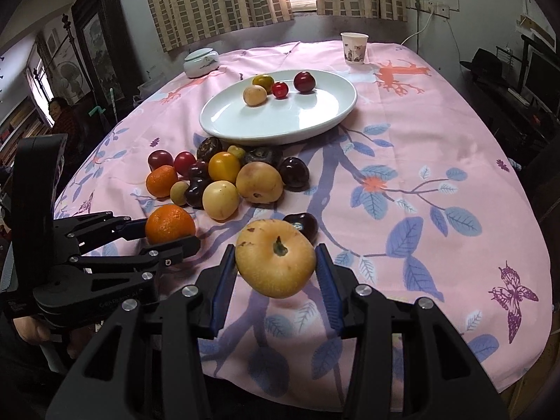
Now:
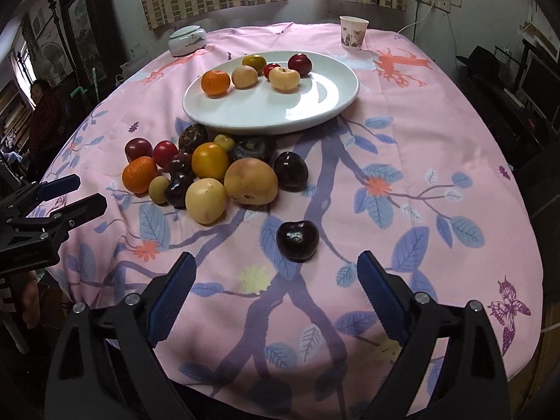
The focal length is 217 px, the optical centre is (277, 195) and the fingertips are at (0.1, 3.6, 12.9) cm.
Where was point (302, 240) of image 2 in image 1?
[302, 229]
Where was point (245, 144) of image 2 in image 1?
[255, 153]
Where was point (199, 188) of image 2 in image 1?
[214, 188]
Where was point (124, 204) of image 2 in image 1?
[147, 207]
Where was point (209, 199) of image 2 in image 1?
[222, 197]
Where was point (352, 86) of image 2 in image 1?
[351, 98]
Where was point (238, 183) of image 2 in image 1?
[247, 182]
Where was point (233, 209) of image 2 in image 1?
[244, 207]
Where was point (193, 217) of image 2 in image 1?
[209, 214]
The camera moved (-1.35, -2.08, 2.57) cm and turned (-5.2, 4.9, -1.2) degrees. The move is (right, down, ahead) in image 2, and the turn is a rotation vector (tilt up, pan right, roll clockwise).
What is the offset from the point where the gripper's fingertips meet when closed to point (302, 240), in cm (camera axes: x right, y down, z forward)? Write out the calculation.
Match in image 1: (302, 229)
Lens distortion: small
Corrected for the turn = (302, 229) rotated by (5.2, -4.9, 1.2) degrees = (283, 209)
Parallax in y = 209 − 240 = -31 px
Pixels from centre = 209 − 195 = 14 px
Depth = (focal length × move down − pixels from centre × move ahead) ÷ parallax = (217 × (-2.08) − 14 × 2.57) ÷ (-31) = (-451.36 − 35.98) ÷ (-31) = -487.34 ÷ (-31) = 15.7 cm
Right of the camera = (x − centre x) × depth ÷ focal length = (302 − 277) × 15.7 ÷ 217 = 1.8 cm
Down from the camera = (y − centre y) × depth ÷ focal length = (240 − 195) × 15.7 ÷ 217 = 3.3 cm
Offset = (right, down, depth) − fingertips = (1.8, 3.3, 15.7) − (0.1, 3.6, 12.9) = (1.7, -0.3, 2.8) cm
Between the fingers? no
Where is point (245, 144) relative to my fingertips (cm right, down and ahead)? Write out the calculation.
Match in image 1: (255, 153)
Lens distortion: small
Corrected for the turn = (255, 153) rotated by (5.2, -4.9, 1.2) degrees = (236, 131)
Parallax in y = 131 − 144 = -13 px
Pixels from centre = 131 − 195 = -64 px
Depth = (focal length × move down − pixels from centre × move ahead) ÷ parallax = (217 × (-2.08) − (-64) × 2.57) ÷ (-13) = (-451.36 − (-164.48)) ÷ (-13) = -286.88 ÷ (-13) = 22.1 cm
Right of the camera ≈ -3.4 cm
Down from the camera ≈ -5.3 cm
Offset = (right, down, depth) − fingertips = (-3.4, -5.3, 22.1) − (0.1, 3.6, 12.9) = (-3.5, -8.9, 9.2) cm
Between the fingers? no
